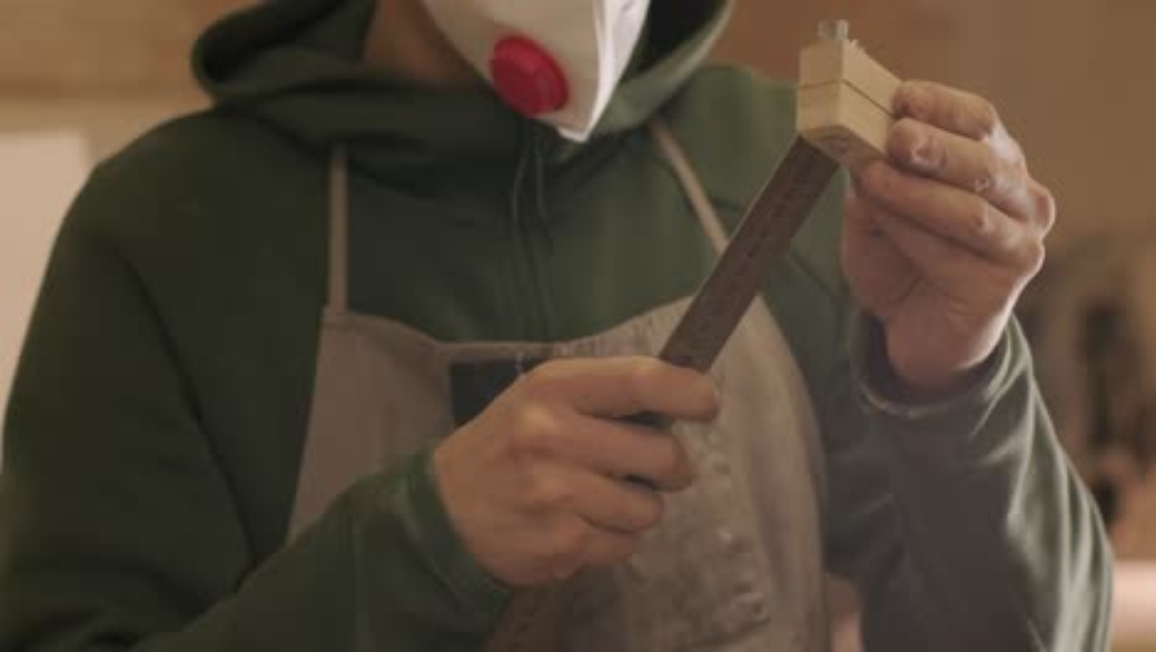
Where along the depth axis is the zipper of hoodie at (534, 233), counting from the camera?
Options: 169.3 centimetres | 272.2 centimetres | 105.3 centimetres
105.3 centimetres
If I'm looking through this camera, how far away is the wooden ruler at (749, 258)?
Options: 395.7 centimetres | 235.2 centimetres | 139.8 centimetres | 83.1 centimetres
83.1 centimetres
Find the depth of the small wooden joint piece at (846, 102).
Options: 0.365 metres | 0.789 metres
0.789 metres
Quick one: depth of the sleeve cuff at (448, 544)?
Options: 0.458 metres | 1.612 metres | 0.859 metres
0.859 metres
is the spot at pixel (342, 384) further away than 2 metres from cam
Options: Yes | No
No
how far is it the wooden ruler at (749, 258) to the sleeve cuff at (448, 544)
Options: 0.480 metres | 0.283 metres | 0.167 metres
0.167 metres
